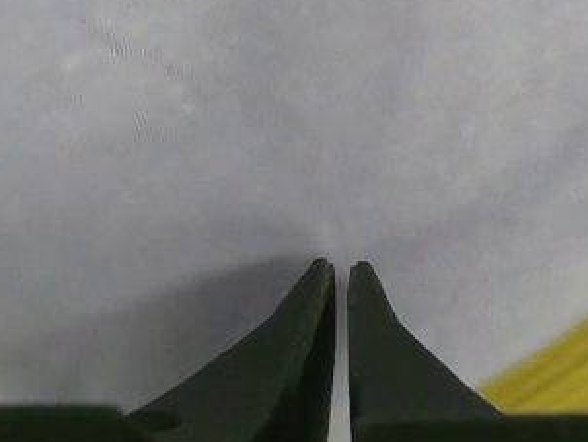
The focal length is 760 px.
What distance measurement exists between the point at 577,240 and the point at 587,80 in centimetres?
4.1

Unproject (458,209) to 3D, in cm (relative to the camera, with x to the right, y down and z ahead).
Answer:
(3.8, -0.3, 17.3)

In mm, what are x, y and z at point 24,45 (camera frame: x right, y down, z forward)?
(-45, -29, 131)

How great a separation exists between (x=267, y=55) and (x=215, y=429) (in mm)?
87

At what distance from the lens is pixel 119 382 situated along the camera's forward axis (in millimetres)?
158

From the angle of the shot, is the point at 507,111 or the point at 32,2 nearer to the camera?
the point at 32,2

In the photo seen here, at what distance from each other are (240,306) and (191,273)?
0.013 meters

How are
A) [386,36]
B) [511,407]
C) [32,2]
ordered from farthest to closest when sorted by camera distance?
[511,407]
[386,36]
[32,2]

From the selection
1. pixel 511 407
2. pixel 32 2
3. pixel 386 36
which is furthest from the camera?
pixel 511 407

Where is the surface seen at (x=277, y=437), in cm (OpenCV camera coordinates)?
(-0.1, 1.9, 7.0)

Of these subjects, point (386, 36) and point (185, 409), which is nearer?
point (185, 409)

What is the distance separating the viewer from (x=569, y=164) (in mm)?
180

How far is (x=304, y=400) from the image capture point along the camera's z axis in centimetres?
8.4

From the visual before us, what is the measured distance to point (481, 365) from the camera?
191 millimetres

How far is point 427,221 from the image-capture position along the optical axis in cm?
17.1

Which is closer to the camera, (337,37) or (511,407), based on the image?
(337,37)

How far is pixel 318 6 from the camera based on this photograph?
5.68 inches

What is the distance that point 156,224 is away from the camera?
5.88 inches

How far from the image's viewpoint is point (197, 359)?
6.38 inches

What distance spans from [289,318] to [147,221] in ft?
0.153

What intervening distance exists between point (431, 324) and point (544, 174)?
1.77 inches

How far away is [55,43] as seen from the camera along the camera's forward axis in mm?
132

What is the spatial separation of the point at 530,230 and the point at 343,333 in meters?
0.093
